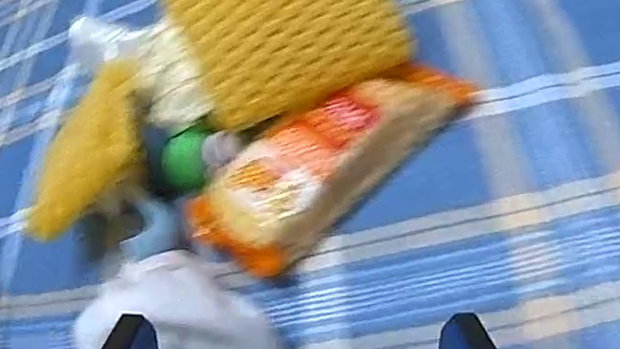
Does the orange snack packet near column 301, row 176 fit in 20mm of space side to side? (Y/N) N
